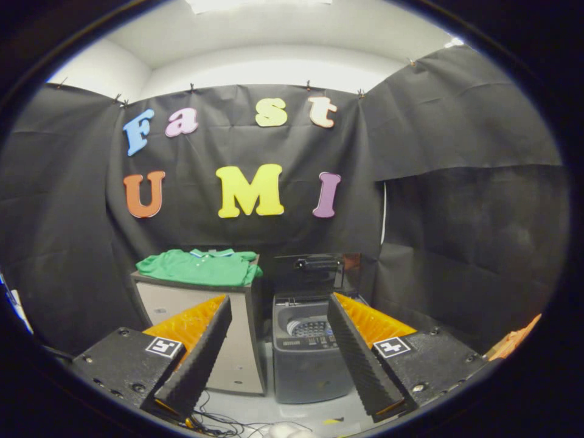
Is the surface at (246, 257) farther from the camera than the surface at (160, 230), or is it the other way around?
the surface at (160, 230)
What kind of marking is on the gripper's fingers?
Each side of the gripper has a square black-and-white marker on it.
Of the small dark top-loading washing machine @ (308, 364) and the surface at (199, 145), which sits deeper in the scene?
the surface at (199, 145)
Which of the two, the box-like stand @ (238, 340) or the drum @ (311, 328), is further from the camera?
the drum
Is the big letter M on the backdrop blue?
No, the letter M is yellow.
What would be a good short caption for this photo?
Gripper facing a washing machine and green shirt
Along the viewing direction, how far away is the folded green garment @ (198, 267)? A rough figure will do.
~0.53 m
